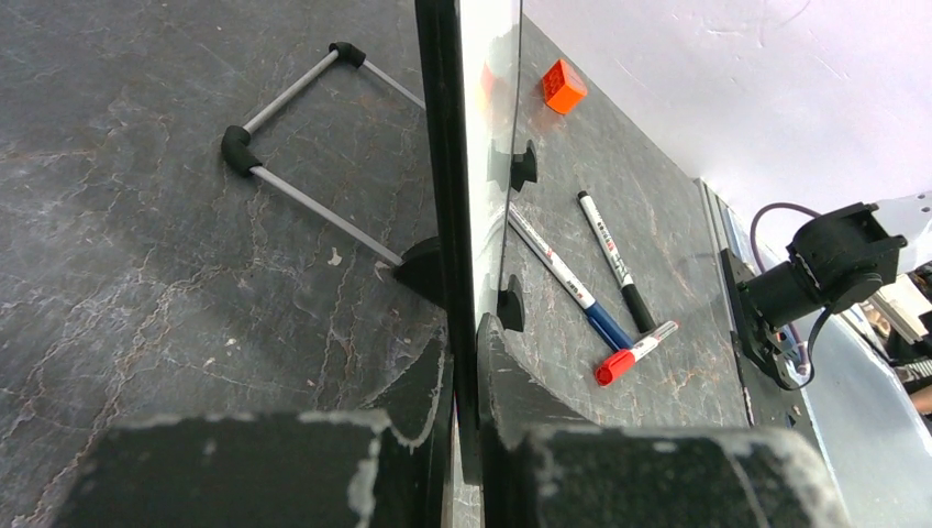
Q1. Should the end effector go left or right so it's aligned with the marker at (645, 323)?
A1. Right for the marker at (645, 323).

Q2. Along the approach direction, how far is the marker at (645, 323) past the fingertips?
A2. About 122 millimetres, forward only.

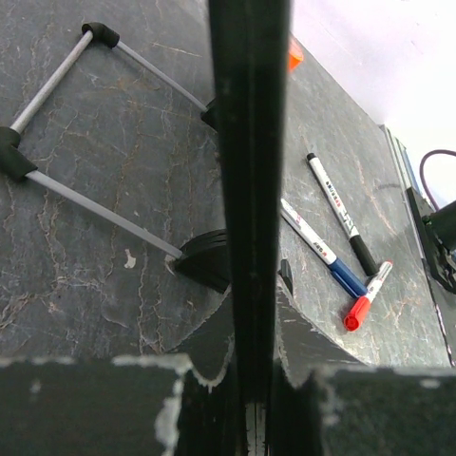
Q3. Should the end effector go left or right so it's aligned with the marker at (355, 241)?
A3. Right for the marker at (355, 241).

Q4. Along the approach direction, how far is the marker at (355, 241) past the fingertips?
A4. About 164 millimetres, forward only.

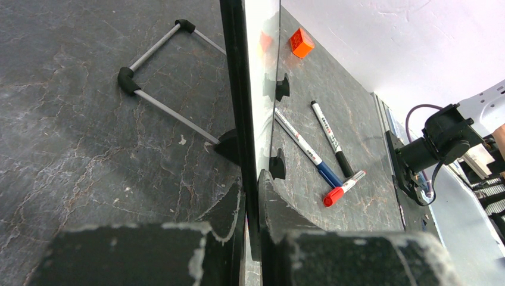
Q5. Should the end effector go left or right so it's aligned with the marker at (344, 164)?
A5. Right for the marker at (344, 164).

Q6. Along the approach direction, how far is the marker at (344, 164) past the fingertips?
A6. About 139 millimetres, forward only.

